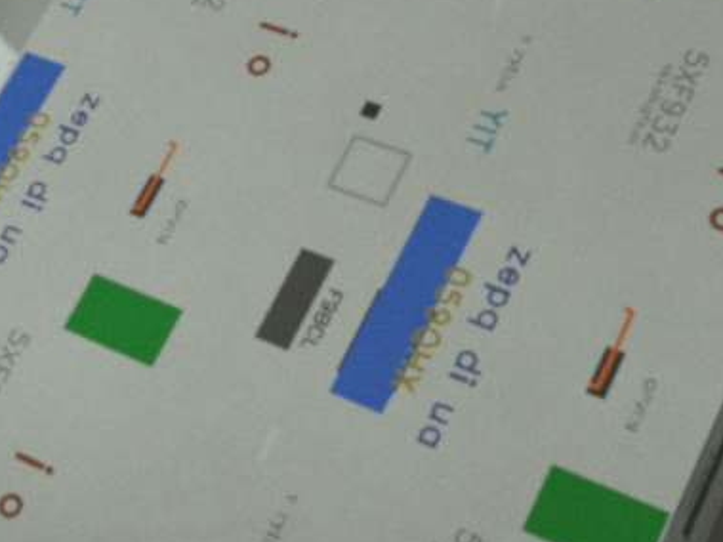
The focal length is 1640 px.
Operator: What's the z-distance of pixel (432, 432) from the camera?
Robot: ~14.5 inches
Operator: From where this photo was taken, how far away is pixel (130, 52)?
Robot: ~17.1 inches
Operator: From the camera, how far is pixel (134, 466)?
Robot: ~15.1 inches
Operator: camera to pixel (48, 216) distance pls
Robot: ~16.5 inches
